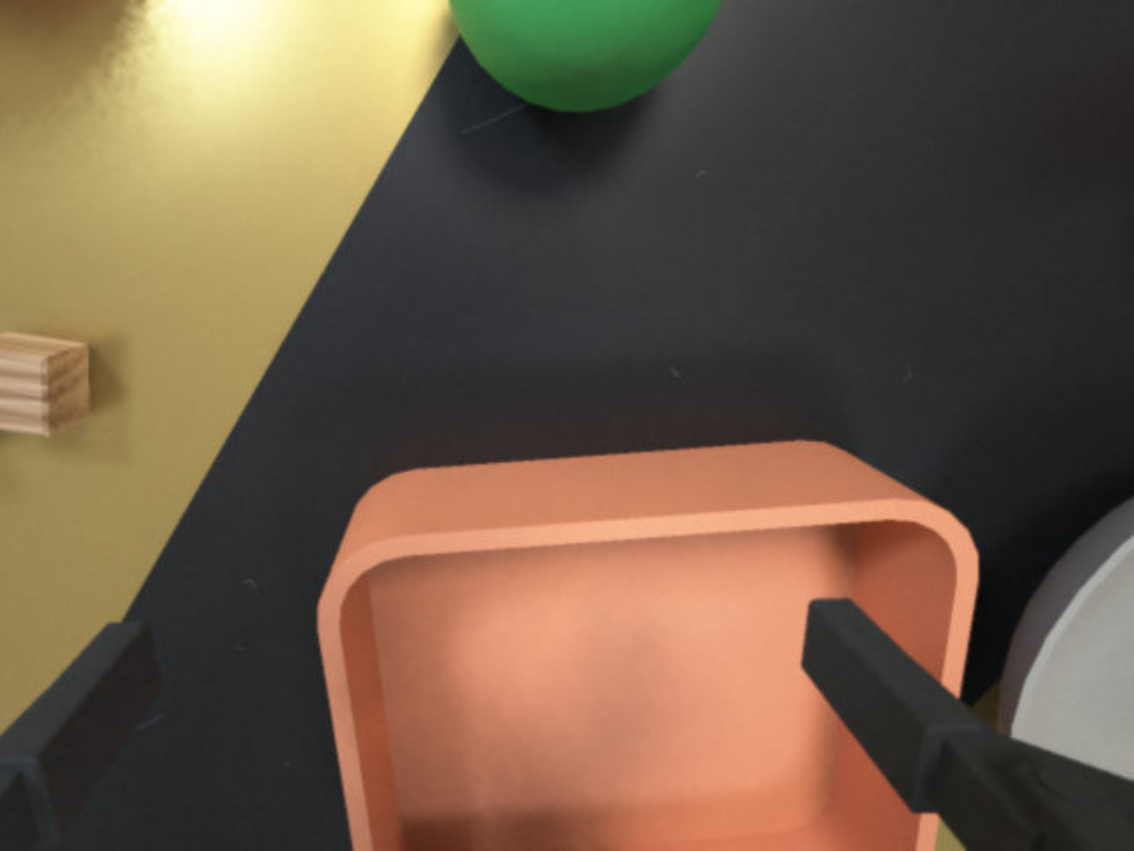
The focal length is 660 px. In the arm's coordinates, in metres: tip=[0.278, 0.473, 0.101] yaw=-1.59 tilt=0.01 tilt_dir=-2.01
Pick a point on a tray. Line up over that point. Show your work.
Tray: pixel (628, 651)
Going straight down, the gripper lands at: (473, 464)
Error right in the image ~ 0.046 m
Error up in the image ~ -0.062 m
Image right, in the arm's axes = (cos(yaw), sin(yaw)) = (cos(-1.59), sin(-1.59)) = (-0.019, -1.000)
Image up, in the arm's axes = (-sin(yaw), cos(yaw)) = (1.000, -0.019)
Move = error right * image right + error up * image up = 0.046 * (-0.019, -1.000) + (-0.062) * (1.000, -0.019) = (-0.063, -0.045) m
New position = tip + move = (0.278, 0.473) + (-0.063, -0.045) = (0.215, 0.428) m
Length of the move = sqrt((-0.063)**2 + (-0.045)**2) = 0.077 m
Lined up already (within 0.02 m)? 0.077 >= 0.02, so no
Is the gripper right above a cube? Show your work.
Cube: pixel (23, 383)
Going straight down, the gripper lands at: (473, 464)
Error right in the image ~ -0.109 m
Error up in the image ~ 0.032 m
Image right, in the arm's axes = (cos(yaw), sin(yaw)) = (cos(-1.59), sin(-1.59)) = (-0.019, -1.000)
Image up, in the arm's axes = (-sin(yaw), cos(yaw)) = (1.000, -0.019)
Move = error right * image right + error up * image up = -0.109 * (-0.019, -1.000) + 0.032 * (1.000, -0.019) = (0.034, 0.108) m
New position = tip + move = (0.278, 0.473) + (0.034, 0.108) = (0.312, 0.581) m
Length of the move = sqrt(0.034**2 + 0.108**2) = 0.113 m
Lined up (within 0.02 m)? 0.113 >= 0.02, so no
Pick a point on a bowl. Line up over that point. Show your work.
Bowl: pixel (1133, 635)
Going straight down, the gripper lands at: (473, 464)
Error right in the image ~ 0.205 m
Error up in the image ~ -0.062 m
Image right, in the arm's axes = (cos(yaw), sin(yaw)) = (cos(-1.59), sin(-1.59)) = (-0.019, -1.000)
Image up, in the arm's axes = (-sin(yaw), cos(yaw)) = (1.000, -0.019)
Move = error right * image right + error up * image up = 0.205 * (-0.019, -1.000) + (-0.062) * (1.000, -0.019) = (-0.066, -0.204) m
New position = tip + move = (0.278, 0.473) + (-0.066, -0.204) = (0.212, 0.269) m
Length of the move = sqrt((-0.066)**2 + (-0.204)**2) = 0.214 m
Lined up already (within 0.02 m)? 0.214 >= 0.02, so no
